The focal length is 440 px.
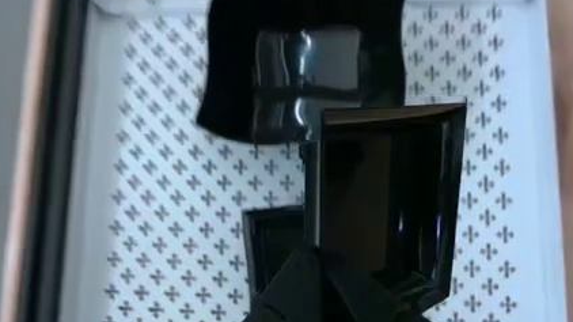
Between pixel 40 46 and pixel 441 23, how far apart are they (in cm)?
21.0

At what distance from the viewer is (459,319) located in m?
0.198

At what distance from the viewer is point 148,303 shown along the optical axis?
21.5 centimetres

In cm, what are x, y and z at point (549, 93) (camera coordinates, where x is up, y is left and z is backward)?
(3.2, -12.5, -21.0)

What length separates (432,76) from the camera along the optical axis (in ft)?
0.736

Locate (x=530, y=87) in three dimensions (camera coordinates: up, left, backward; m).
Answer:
(0.036, -0.119, -0.217)

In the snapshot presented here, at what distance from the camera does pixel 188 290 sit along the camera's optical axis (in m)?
0.214

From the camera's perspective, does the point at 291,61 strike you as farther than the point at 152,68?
No

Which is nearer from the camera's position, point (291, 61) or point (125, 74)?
point (291, 61)

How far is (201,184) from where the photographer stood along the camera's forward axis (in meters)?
0.225

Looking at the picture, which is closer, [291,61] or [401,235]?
[401,235]

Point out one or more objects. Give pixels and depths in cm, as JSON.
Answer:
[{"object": "square mini plate", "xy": [391, 189], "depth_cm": 13.9}]

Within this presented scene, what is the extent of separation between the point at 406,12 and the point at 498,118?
0.072 meters

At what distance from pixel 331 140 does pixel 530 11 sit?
0.518 feet

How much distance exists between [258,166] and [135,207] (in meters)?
0.068

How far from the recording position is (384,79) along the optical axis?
20.6 cm

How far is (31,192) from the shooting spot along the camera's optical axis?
21.9 centimetres

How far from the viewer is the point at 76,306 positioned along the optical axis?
0.711 ft
